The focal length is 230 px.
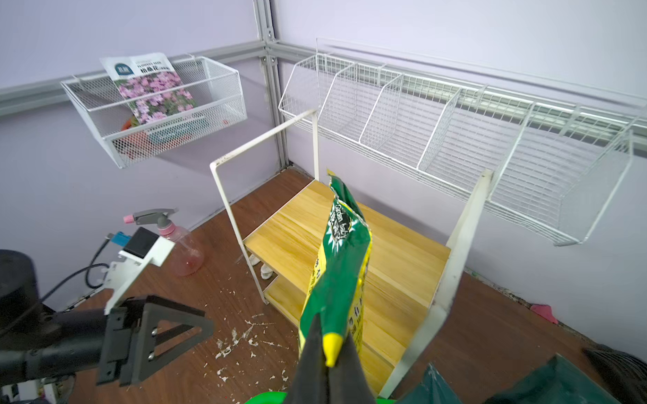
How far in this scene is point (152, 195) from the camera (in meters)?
0.605

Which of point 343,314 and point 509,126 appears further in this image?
point 509,126

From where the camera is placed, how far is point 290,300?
1.661ft

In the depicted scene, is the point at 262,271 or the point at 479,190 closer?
the point at 479,190

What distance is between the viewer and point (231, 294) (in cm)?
55.3

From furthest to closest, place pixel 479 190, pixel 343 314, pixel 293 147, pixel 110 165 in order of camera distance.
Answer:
1. pixel 293 147
2. pixel 110 165
3. pixel 479 190
4. pixel 343 314

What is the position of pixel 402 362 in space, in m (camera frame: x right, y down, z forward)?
(0.082, 0.155, 0.244)

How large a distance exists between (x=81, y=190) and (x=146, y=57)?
0.293 metres

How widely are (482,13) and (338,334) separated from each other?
0.481m

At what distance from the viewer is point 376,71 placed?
1.608ft

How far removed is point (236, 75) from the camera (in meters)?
0.495

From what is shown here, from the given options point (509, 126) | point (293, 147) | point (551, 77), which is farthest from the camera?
point (293, 147)

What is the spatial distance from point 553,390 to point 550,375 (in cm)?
1.1

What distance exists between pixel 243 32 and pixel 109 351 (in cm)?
67.5

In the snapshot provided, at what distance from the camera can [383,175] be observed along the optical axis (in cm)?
63.5

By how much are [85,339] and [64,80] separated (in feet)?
1.376

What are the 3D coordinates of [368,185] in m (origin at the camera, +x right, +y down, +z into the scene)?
(0.134, -0.045, 0.686)

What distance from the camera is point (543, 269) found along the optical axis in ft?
1.634

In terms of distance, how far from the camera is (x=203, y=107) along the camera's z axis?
46.5 centimetres

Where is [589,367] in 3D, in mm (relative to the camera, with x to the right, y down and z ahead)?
(512, 298, 451)

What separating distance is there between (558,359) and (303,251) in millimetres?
299

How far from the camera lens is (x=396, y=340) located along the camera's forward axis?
29.1cm

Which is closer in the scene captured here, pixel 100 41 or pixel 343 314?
pixel 343 314
